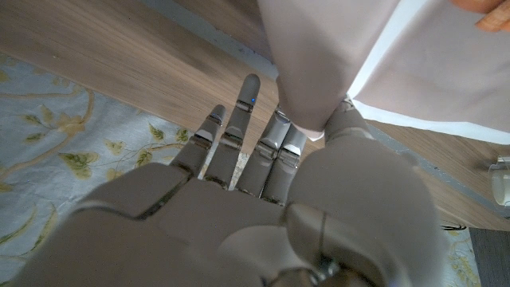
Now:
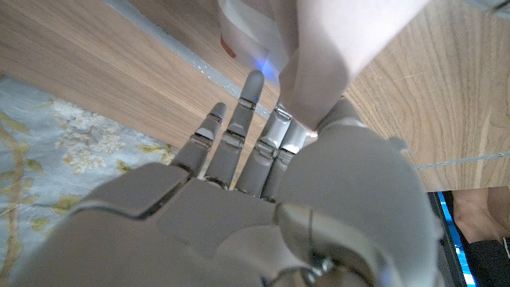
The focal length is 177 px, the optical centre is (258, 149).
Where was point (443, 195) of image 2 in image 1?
out of view
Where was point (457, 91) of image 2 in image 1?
out of view
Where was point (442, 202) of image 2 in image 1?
out of view
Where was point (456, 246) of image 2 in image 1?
out of view
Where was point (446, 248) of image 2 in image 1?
out of view
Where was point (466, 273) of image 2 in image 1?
out of view
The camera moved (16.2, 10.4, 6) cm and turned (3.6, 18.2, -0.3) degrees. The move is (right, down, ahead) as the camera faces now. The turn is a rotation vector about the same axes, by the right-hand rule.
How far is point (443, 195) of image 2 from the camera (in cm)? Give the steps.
Same point in image 1: out of view, so can't triangulate
Estimated depth ≈ 140.0 cm
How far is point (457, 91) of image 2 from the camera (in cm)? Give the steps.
Same point in image 1: out of view, so can't triangulate
Estimated depth ≈ 22.3 cm
